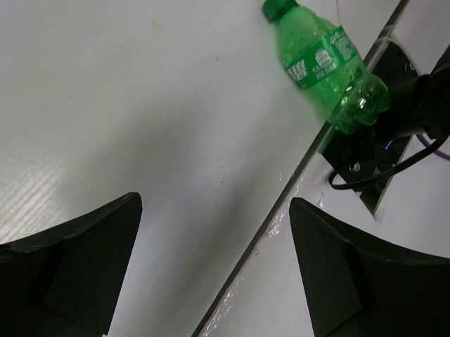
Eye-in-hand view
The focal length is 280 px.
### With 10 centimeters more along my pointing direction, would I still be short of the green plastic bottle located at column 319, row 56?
Yes.

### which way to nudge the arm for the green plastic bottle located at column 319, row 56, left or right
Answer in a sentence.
I'd say right.

